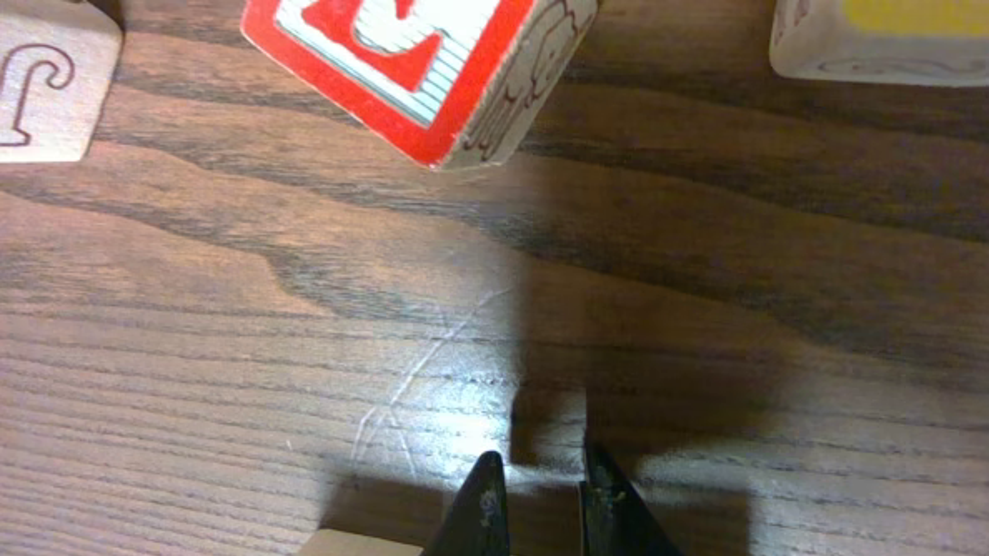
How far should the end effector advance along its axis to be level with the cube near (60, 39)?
Counting only the direction the gripper points, the cube near (60, 39) is ahead of the jaw tips by 1.1 inches.
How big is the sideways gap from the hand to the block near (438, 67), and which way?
The side-to-side move that centers the gripper on the block near (438, 67) is 0.4 inches left.
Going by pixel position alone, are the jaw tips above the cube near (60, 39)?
No.
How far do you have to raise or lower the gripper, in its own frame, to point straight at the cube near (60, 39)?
From the hand camera's perspective, the cube near (60, 39) is offset from the gripper centerline by 2.9 inches up.
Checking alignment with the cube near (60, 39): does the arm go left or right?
Measured against the claw, the cube near (60, 39) lies left.
